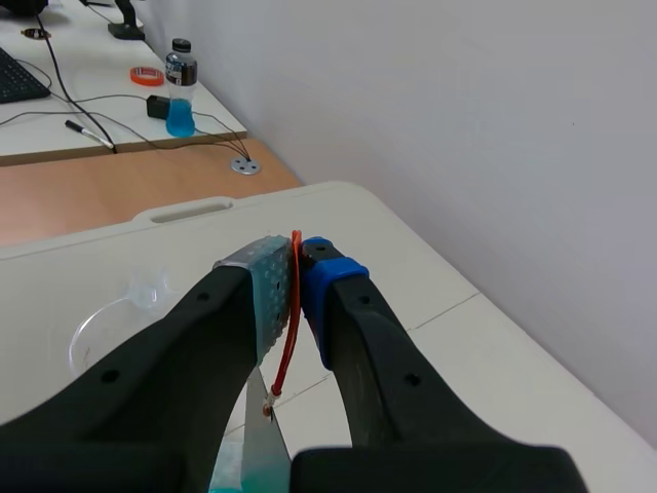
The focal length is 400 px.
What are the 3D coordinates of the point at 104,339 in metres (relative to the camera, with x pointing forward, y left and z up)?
(0.284, 0.164, -0.068)

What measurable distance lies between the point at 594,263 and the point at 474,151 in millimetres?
231

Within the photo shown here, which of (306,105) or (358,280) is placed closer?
(358,280)

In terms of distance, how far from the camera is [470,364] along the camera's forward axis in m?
0.44

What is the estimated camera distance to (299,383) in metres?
0.37

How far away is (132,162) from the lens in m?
0.89

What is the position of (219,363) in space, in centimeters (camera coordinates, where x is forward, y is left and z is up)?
(8.7, 2.5, -2.6)

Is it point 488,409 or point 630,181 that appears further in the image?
point 630,181

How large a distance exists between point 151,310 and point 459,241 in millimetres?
523

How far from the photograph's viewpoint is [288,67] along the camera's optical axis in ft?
2.97

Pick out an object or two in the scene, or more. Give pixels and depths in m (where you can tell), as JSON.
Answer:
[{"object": "plate", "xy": [263, 442]}, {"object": "thin orange handle", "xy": [293, 308], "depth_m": 0.129}]

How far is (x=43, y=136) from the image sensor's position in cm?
85.6

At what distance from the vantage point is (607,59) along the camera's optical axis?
1.508 ft

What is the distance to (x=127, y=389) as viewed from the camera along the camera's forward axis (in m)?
0.06

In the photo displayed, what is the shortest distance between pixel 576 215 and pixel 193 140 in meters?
0.86

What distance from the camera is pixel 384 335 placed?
7.7 cm

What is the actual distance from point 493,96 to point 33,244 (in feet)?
1.97
